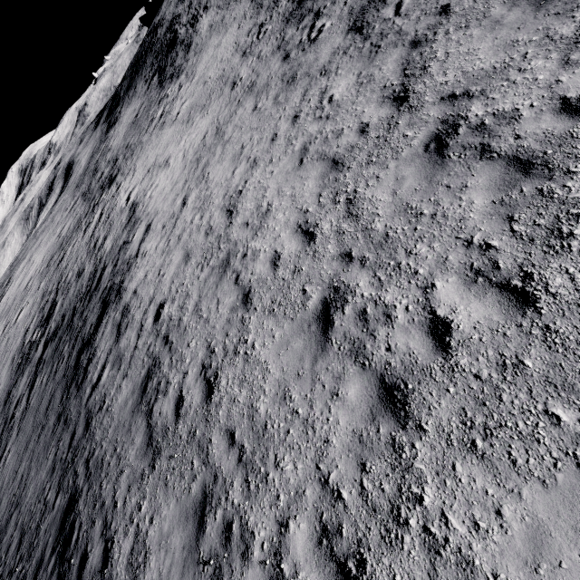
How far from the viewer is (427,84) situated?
6.80 m

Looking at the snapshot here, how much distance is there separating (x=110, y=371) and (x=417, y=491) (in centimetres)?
998

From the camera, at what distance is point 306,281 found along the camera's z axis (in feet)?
20.2

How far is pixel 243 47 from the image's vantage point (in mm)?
19578

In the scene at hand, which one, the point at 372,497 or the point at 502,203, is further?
the point at 502,203

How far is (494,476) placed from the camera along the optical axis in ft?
10.3

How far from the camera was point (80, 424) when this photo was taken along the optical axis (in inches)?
379

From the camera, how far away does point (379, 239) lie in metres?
5.52

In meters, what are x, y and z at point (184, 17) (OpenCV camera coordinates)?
(-13.86, -35.74, 38.06)

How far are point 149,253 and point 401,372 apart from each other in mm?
11750

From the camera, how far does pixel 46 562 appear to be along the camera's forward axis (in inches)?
302

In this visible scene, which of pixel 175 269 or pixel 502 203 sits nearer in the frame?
pixel 502 203

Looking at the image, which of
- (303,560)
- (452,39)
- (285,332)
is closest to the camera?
(303,560)

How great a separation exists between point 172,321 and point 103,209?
19669mm

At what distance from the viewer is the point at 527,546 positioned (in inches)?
109

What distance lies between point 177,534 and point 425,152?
28.4 feet

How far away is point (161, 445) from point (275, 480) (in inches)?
135

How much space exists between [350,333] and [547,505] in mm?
2937

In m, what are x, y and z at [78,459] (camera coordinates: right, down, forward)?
(-6.38, 5.10, 8.75)

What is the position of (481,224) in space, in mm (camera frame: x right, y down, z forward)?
(2966, -1017, 4488)

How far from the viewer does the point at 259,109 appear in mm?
12750

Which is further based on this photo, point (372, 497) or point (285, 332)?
point (285, 332)

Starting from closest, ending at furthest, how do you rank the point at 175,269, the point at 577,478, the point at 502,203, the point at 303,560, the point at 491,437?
the point at 577,478
the point at 491,437
the point at 303,560
the point at 502,203
the point at 175,269
